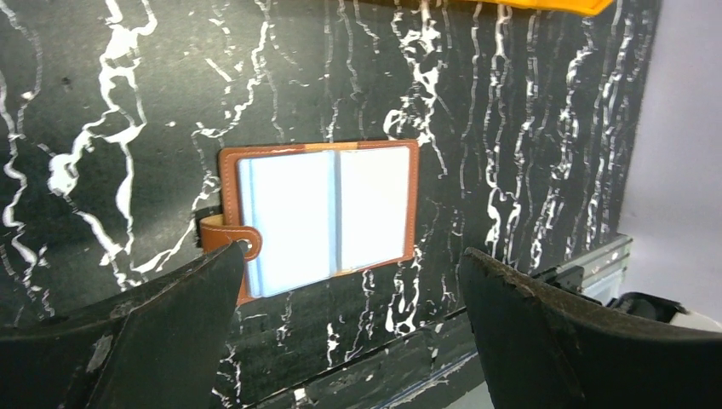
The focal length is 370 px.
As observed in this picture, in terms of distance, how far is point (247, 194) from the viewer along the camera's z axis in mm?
230

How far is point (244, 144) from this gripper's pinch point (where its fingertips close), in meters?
0.121

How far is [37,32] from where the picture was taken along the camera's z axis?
0.166 m

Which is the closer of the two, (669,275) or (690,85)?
(690,85)

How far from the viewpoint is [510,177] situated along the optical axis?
0.412 m

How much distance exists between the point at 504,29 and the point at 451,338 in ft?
1.077

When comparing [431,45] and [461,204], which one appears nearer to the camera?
[431,45]

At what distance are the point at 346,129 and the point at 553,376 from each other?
0.727ft

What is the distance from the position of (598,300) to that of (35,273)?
780 millimetres

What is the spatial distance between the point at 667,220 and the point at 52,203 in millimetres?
824

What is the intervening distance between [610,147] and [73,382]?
672mm

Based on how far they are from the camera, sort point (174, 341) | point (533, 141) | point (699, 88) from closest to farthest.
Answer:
point (174, 341) < point (533, 141) < point (699, 88)

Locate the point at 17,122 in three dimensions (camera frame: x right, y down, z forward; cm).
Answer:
(-15.6, -4.0, 16.8)

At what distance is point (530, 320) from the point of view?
0.089 metres

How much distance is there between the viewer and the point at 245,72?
22.2cm

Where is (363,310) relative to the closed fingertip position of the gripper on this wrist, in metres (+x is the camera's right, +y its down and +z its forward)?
(0.010, 0.072, 0.174)

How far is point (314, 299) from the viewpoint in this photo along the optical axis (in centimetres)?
29.0

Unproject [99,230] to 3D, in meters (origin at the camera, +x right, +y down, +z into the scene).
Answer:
(-0.137, 0.012, 0.196)

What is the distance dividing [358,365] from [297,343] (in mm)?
78

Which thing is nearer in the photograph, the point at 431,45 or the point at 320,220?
the point at 320,220

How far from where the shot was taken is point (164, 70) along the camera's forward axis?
0.197 metres

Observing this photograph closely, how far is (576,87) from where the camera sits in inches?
17.99

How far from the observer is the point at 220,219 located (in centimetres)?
22.9

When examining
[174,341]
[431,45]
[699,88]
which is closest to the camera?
[174,341]

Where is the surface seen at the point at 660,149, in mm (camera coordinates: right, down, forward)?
(519, -99, 616)

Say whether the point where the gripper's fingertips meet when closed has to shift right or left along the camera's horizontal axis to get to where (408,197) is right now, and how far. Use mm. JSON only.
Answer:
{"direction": "right", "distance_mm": 47}

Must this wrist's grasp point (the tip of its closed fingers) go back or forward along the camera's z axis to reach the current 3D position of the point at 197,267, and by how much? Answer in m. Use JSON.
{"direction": "back", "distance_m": 0.036}
